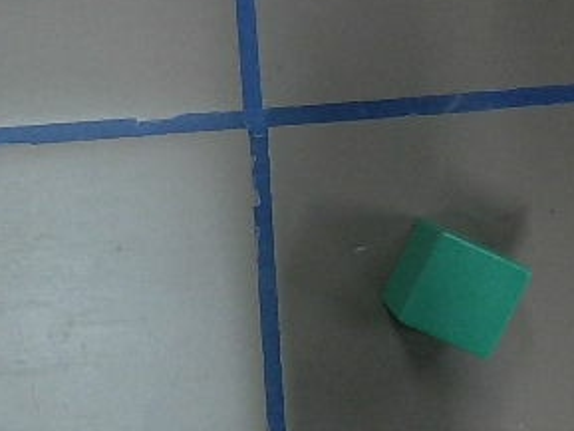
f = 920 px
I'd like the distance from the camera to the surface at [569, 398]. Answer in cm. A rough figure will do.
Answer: roughly 53 cm
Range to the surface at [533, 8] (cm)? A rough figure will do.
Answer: roughly 49 cm
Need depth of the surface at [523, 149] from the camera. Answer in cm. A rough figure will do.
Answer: roughly 50 cm
